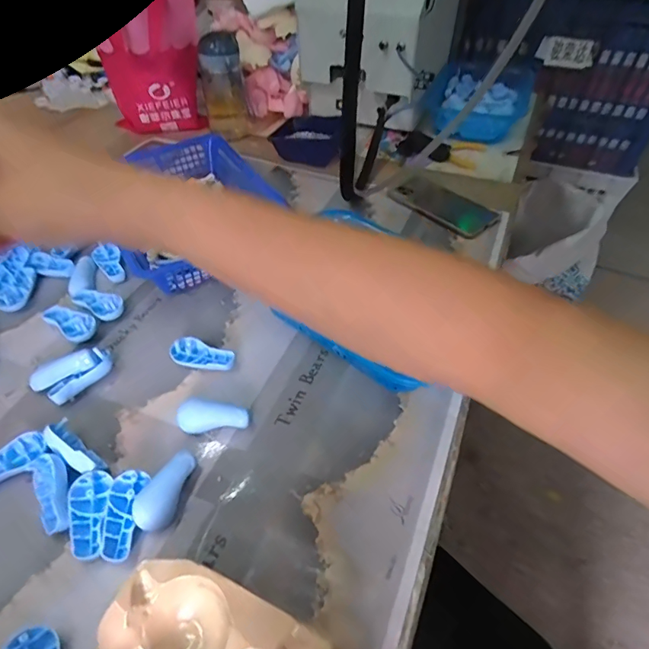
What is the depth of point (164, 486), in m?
0.376
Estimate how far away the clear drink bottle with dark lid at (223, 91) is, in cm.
80.5
